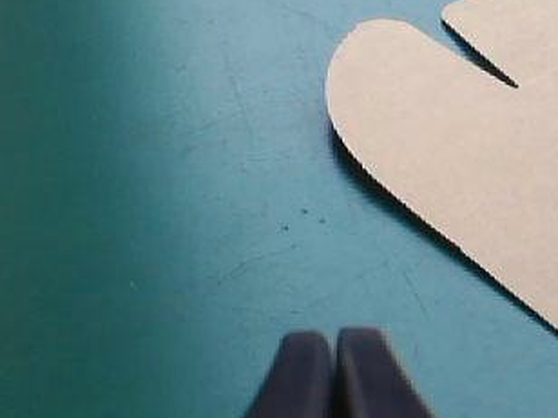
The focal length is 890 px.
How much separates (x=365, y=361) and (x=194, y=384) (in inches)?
9.44

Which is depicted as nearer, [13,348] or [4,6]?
[13,348]

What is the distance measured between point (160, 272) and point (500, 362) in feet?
0.478

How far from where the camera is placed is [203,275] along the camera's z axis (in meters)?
0.379

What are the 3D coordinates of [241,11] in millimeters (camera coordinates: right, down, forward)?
(-23, -122, 547)

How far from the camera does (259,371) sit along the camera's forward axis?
0.338m

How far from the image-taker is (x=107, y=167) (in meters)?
0.444

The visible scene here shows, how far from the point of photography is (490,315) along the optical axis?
0.344 m

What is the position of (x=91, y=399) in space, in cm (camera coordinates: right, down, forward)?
(-6.9, 7.0, 33.9)

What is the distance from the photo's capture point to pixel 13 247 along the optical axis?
1.335 feet

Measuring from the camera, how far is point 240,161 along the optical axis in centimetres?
43.4

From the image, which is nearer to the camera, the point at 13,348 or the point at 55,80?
the point at 13,348

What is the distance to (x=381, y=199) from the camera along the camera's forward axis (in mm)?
402

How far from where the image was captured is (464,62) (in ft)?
1.565

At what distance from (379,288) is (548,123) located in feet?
0.442

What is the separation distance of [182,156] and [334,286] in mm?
119

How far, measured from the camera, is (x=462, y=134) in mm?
430

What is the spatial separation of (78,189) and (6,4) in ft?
0.699

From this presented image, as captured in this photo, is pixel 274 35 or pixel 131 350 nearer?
pixel 131 350

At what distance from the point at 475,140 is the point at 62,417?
0.732ft

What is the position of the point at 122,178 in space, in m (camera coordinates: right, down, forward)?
(-0.075, -0.015, 0.436)
